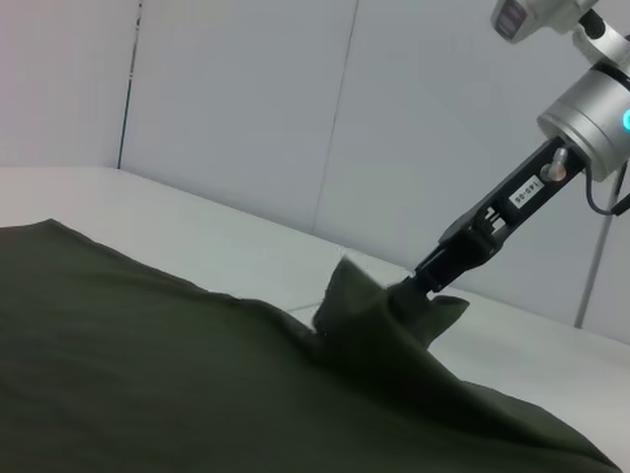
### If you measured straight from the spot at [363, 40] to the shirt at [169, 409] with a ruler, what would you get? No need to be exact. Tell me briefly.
Approximately 26 inches.

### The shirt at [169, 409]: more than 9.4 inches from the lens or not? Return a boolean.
true

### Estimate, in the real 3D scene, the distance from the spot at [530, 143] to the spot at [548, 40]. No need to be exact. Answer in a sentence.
I'd say 5 inches.

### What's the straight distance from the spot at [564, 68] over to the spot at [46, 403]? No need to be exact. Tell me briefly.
Approximately 27 inches.

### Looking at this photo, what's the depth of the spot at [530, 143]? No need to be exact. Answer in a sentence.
Its depth is about 37 inches.

